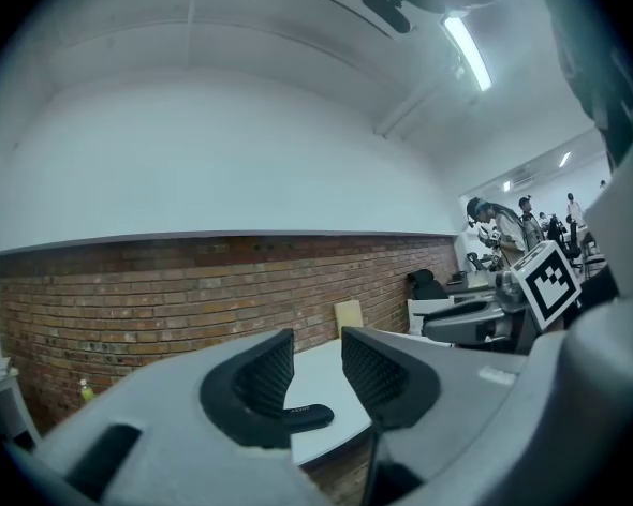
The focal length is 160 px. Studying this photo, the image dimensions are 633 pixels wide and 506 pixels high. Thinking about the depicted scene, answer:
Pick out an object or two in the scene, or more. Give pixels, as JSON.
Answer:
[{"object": "case", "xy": [303, 416]}]

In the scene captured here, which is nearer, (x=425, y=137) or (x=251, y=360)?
(x=251, y=360)

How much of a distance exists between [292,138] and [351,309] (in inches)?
48.56

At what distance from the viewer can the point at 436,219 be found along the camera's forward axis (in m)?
1.862

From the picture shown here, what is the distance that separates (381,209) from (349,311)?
2.799 ft

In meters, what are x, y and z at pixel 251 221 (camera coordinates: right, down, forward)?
(-0.316, -0.155, 0.748)

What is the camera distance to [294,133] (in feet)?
3.381

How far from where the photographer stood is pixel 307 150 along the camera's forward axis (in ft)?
3.416

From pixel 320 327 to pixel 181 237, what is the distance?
892 mm

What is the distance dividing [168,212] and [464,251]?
3.668m

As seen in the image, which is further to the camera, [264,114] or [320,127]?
[320,127]

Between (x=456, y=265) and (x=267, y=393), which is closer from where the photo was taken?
(x=267, y=393)

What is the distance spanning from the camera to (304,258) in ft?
3.261

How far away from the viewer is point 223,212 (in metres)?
0.691

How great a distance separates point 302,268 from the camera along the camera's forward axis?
972 mm

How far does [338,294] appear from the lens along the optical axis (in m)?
1.050

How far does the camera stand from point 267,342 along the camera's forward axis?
7.9 centimetres

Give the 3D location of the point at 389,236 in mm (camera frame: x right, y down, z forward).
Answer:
(702, -158, 1472)
